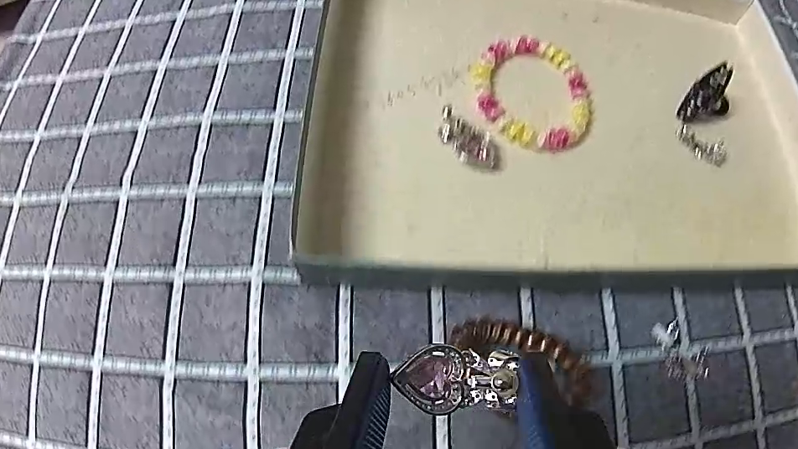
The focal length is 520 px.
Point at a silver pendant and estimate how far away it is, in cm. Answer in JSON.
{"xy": [469, 144], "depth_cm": 24.8}
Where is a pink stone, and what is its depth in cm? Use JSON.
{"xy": [454, 389], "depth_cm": 12.7}
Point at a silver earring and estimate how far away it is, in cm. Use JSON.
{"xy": [681, 353], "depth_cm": 22.4}
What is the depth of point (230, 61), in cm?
26.0
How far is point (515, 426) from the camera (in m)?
0.204
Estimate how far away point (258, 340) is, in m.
0.204
